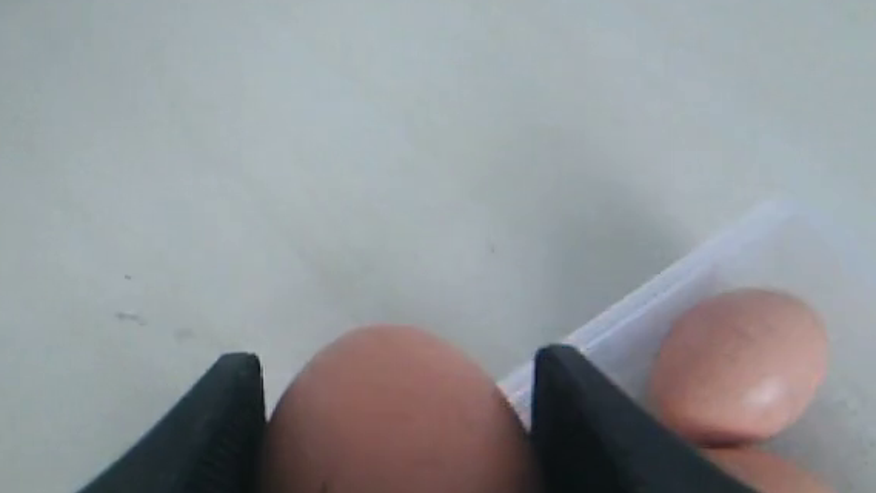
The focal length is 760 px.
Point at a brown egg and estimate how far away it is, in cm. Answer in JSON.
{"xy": [401, 487], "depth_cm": 9.1}
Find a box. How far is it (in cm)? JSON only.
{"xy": [778, 248], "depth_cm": 28.6}
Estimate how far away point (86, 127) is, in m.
0.355
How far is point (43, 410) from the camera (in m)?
0.299
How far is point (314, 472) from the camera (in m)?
0.095
